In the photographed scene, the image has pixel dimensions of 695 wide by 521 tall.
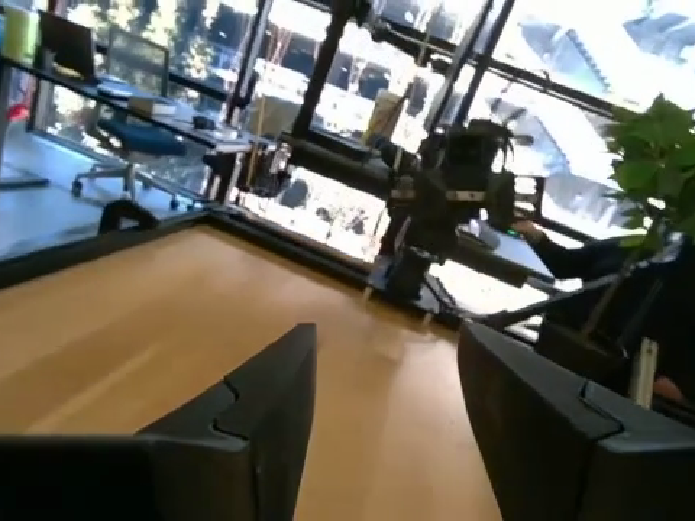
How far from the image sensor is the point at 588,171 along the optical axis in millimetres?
3373

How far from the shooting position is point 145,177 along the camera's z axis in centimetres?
354.6

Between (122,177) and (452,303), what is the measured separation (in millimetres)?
3271

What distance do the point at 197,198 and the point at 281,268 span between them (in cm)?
314.1

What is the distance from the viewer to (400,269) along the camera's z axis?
771 mm

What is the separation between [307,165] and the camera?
122.1cm

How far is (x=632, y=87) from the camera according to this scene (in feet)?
10.79

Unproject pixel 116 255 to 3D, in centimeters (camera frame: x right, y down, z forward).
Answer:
(-29.2, -0.6, 58.8)

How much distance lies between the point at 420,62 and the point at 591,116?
8.078 ft

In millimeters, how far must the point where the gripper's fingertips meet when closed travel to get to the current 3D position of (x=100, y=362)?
367

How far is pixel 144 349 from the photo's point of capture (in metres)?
0.43

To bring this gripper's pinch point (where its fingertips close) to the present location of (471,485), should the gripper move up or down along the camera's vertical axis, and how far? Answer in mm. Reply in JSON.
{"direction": "down", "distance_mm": 187}

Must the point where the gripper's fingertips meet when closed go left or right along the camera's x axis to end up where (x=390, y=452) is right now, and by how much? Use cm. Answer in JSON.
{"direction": "right", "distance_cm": 3.0}

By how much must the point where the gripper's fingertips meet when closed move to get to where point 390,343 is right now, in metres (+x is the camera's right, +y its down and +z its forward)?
(0.049, 0.095, 0.538)

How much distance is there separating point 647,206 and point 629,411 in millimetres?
610

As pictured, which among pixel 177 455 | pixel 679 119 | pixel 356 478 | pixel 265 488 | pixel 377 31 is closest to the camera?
pixel 177 455

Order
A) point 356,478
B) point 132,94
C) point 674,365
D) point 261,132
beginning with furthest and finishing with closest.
point 261,132 > point 132,94 > point 674,365 > point 356,478

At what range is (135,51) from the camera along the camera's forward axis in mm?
3552

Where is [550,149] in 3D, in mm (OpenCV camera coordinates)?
(1489, -811, 3435)

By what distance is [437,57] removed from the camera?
137.9cm

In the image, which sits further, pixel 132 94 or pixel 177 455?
pixel 132 94

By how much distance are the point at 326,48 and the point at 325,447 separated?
1084 millimetres

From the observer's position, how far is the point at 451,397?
0.57 metres

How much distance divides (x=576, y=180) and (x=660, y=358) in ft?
9.89

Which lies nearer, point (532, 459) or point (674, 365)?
point (532, 459)

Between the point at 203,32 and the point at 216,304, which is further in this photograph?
the point at 203,32

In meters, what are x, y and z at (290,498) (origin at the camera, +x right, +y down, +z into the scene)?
(-0.010, 0.041, 0.080)
